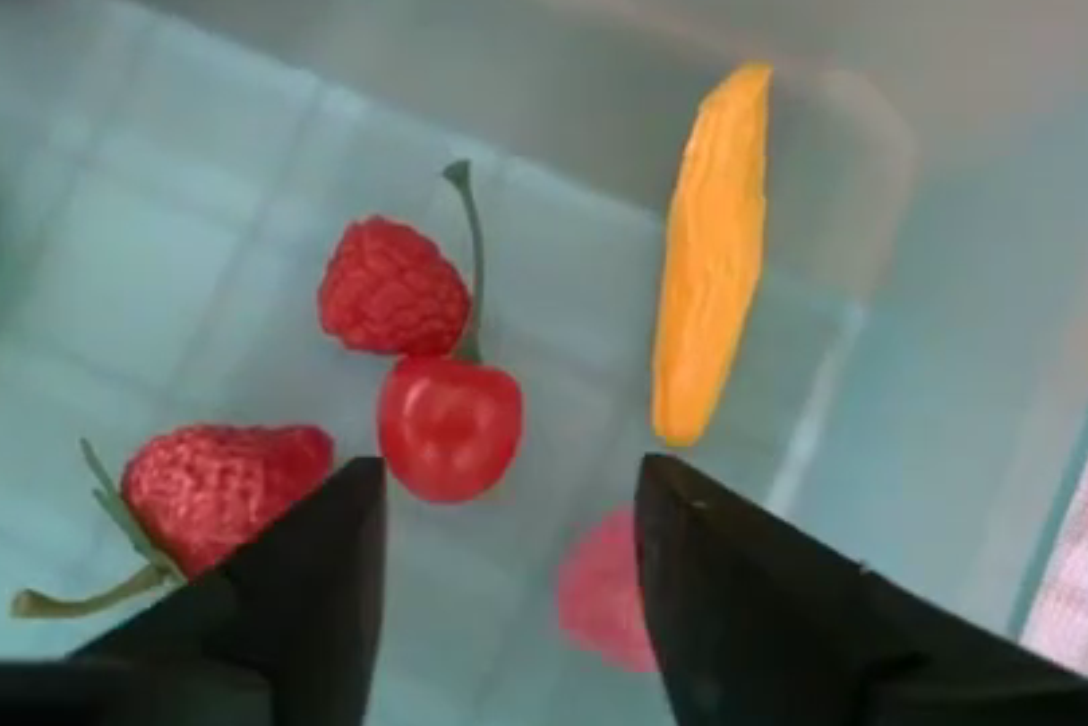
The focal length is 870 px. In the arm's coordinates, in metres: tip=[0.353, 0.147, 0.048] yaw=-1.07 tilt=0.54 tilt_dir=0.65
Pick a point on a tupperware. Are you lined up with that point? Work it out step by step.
Tupperware: at (968, 393)
Where the gripper would land: (519, 501)
Gap right in the image ≈ 0.079 m
Gap up in the image ≈ 0.018 m
Image right, in the arm's axes = (cos(yaw), sin(yaw)) = (cos(-1.07), sin(-1.07)) = (0.480, -0.877)
Image up, in the arm's axes = (-sin(yaw), cos(yaw)) = (0.877, 0.480)
Move = gap right × image right + gap up × image up = 0.079 × (0.480, -0.877) + 0.018 × (0.877, 0.480) = (0.054, -0.061) m
New position = tip + move = (0.353, 0.147) + (0.054, -0.061) = (0.407, 0.086) m
Distance to move = √(0.054² + (-0.061)²) = 0.081 m
Lined up (within 0.02 m)? 0.081 ≥ 0.02, so no
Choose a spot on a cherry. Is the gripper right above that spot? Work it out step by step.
Cherry: at (449, 426)
Where the gripper would land: (519, 501)
Gap right in the image ≈ -0.011 m
Gap up in the image ≈ 0.012 m
Image right, in the arm's axes = (cos(yaw), sin(yaw)) = (cos(-1.07), sin(-1.07)) = (0.480, -0.877)
Image up, in the arm's axes = (-sin(yaw), cos(yaw)) = (0.877, 0.480)
Move = gap right × image right + gap up × image up = -0.011 × (0.480, -0.877) + 0.012 × (0.877, 0.480) = (0.005, 0.015) m
New position = tip + move = (0.353, 0.147) + (0.005, 0.015) = (0.358, 0.162) m
Distance to move = √(0.005² + 0.015²) = 0.016 m
Lined up (within 0.02 m)? 0.016 < 0.02, so yes
